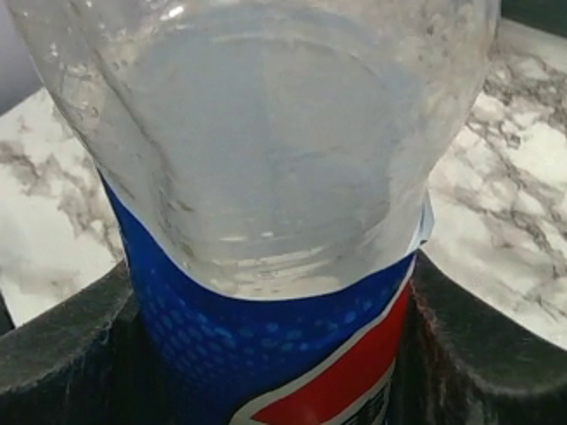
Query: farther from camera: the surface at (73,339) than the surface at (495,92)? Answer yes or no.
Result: No.
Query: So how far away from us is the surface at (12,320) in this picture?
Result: 525 millimetres.
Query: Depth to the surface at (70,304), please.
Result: 103 millimetres.
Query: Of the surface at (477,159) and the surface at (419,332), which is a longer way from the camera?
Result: The surface at (477,159).
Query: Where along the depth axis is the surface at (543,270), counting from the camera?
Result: 400 millimetres.
